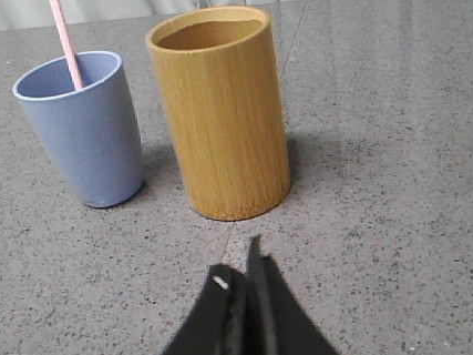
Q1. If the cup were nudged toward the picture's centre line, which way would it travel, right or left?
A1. right

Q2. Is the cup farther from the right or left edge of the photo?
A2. right

